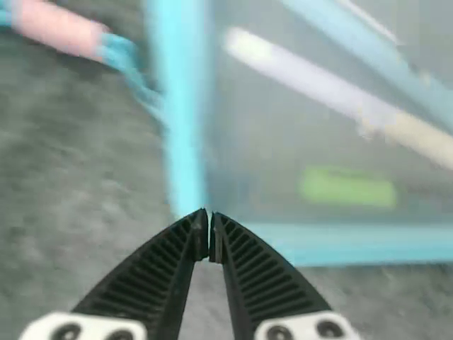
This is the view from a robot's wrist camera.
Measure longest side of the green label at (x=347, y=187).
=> 4.8 cm
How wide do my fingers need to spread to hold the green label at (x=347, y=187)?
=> 1.8 cm
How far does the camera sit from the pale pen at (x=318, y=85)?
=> 14.3 cm
